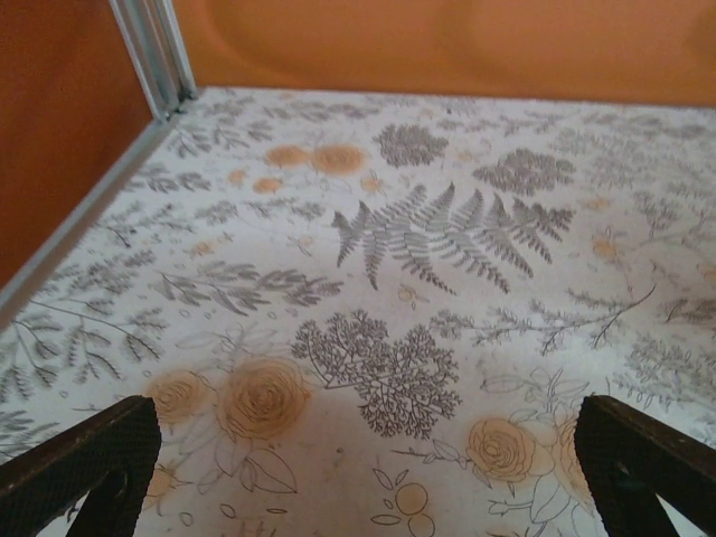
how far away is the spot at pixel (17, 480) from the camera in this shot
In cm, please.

6.1 cm

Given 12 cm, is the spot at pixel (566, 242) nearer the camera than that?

no

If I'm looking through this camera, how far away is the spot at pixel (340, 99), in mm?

401 mm

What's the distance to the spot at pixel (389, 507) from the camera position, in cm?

16.7 cm

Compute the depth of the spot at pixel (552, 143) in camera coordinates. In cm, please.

34.0 cm

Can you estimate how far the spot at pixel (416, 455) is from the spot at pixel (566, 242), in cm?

16.2 cm

